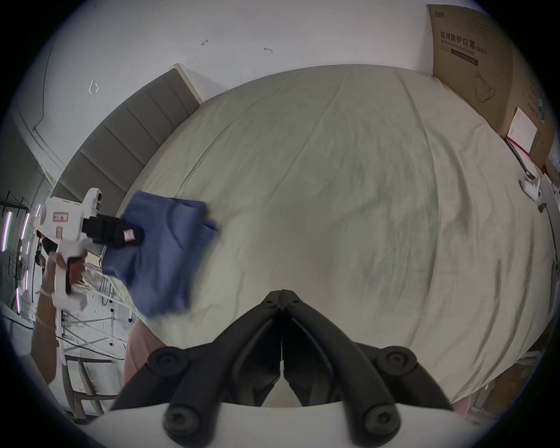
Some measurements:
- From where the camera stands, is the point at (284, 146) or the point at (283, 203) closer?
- The point at (283, 203).
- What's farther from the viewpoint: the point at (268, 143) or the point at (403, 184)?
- The point at (268, 143).
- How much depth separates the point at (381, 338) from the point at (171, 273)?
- 3.6 inches.
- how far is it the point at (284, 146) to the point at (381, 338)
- 12.4 inches.
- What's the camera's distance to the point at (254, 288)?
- 7.1 inches.
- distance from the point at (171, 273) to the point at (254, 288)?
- 5.3 inches.
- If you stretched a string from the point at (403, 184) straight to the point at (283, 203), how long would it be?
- 6.6 inches.
